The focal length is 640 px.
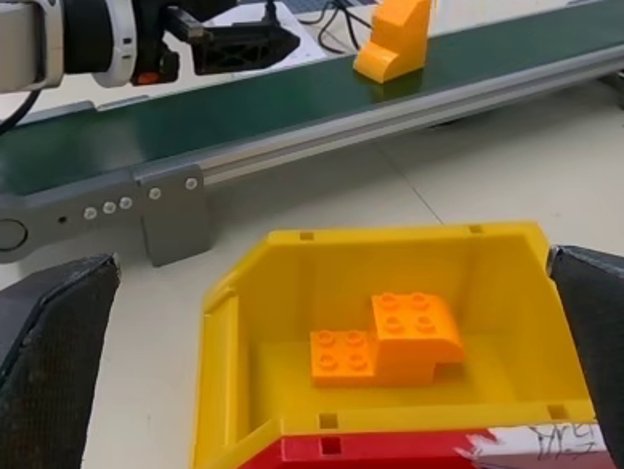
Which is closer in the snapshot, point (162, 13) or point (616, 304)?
point (616, 304)

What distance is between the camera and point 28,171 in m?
0.385

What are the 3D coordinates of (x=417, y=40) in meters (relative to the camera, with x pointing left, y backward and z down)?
(-0.080, -0.486, -0.149)

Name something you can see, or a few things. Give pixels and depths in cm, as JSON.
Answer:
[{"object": "orange brick", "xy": [385, 334], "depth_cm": 33.2}]

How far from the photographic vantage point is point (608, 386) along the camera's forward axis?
89 mm

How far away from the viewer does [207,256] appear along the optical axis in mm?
428

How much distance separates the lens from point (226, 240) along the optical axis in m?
0.442

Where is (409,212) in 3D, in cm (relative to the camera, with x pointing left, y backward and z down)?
(-7.1, -47.3, -1.6)

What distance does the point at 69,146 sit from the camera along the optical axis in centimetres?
40.8

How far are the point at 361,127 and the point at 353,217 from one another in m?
0.066

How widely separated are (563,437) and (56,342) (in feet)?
0.741

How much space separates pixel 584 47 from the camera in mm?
552

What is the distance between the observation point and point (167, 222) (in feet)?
1.332

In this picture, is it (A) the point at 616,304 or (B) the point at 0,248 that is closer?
(A) the point at 616,304

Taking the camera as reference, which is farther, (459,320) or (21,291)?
(459,320)

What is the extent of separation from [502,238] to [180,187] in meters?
0.195

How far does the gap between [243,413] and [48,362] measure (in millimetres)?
227

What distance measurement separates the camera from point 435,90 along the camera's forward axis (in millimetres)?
483
